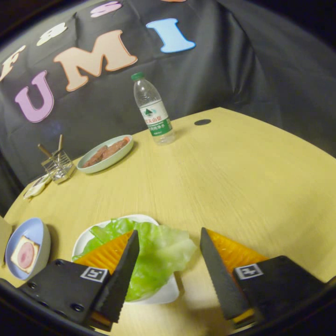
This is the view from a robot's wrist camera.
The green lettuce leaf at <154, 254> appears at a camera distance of 131 mm.
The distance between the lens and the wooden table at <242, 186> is 204 mm.
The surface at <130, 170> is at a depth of 352 mm.
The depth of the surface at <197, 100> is 641 mm.
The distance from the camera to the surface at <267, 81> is 556 mm.
